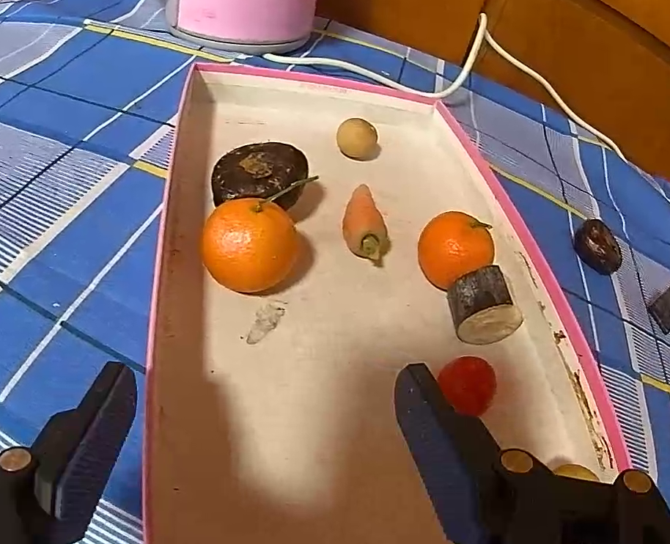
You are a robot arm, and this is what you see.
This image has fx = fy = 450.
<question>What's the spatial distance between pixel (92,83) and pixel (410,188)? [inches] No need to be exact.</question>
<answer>About 10 inches</answer>
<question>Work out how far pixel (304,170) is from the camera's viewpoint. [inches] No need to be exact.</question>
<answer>About 9 inches</answer>
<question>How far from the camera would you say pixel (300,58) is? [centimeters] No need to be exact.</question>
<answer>About 37 centimeters</answer>
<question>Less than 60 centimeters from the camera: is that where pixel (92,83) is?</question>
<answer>Yes</answer>
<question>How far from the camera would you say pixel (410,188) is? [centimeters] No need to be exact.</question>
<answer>About 28 centimeters</answer>
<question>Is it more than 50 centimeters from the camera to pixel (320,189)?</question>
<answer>No</answer>
